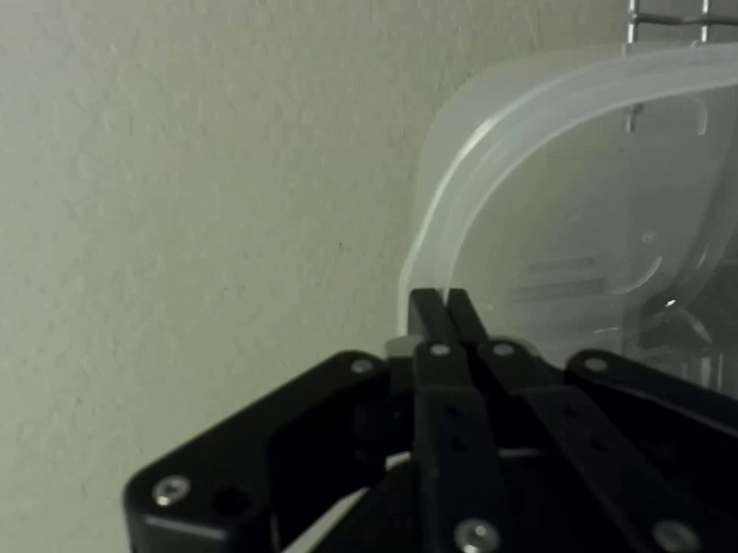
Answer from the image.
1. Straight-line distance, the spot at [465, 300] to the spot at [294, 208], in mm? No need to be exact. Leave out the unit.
196
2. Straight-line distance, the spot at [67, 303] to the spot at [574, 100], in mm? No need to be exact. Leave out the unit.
255
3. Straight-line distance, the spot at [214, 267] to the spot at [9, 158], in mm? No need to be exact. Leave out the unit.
114
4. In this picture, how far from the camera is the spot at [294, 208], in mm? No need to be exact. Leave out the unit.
335
